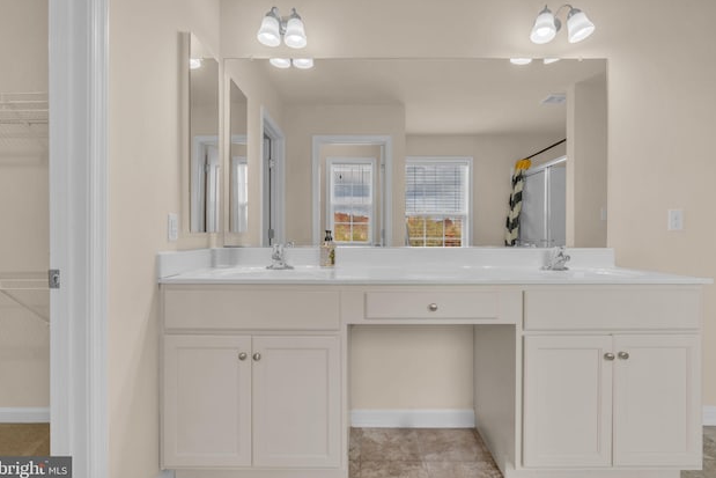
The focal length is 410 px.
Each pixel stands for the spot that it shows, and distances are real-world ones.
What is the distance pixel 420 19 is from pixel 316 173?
3.19ft

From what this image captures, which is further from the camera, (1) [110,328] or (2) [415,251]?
(2) [415,251]

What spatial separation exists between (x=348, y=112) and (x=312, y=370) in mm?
1294

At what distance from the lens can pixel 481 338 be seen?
2022 mm

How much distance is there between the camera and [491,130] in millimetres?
2129

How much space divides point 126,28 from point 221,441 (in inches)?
57.9

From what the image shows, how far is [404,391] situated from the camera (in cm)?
218

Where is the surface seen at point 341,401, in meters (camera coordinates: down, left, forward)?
(0.61, 0.06, 1.58)

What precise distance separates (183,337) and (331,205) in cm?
96

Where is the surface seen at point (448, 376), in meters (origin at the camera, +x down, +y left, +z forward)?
(0.72, -0.47, 2.18)

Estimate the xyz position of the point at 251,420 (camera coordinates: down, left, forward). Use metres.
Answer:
(0.68, 0.40, 1.57)

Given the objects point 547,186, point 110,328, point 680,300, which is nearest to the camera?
point 110,328

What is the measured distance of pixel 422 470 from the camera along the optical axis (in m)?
1.78

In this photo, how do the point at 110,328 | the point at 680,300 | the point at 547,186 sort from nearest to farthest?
the point at 110,328
the point at 680,300
the point at 547,186

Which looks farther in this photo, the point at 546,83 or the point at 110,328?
the point at 546,83

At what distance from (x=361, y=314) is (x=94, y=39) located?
1.21 metres

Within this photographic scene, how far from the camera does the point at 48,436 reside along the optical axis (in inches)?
83.9

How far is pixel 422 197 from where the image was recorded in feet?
7.03

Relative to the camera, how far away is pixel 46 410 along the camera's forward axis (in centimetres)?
226

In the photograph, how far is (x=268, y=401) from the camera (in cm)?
157

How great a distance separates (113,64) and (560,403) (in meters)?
1.92

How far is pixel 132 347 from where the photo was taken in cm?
138

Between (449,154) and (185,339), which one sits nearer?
(185,339)
